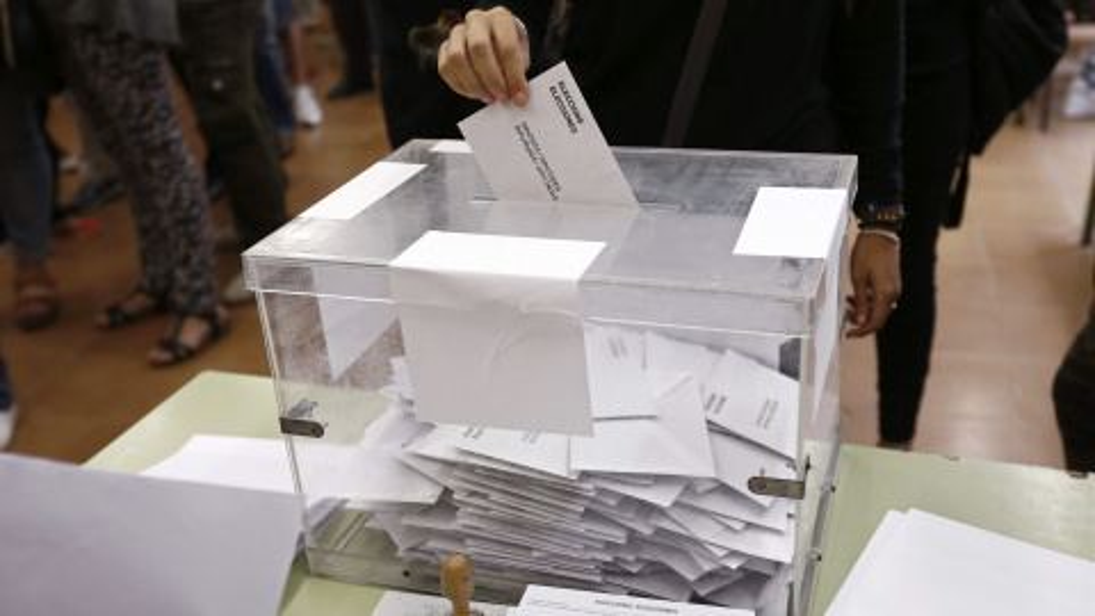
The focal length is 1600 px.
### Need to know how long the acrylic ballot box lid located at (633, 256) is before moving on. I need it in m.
0.54

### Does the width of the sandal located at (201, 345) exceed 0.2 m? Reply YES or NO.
NO

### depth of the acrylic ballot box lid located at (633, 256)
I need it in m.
1.39

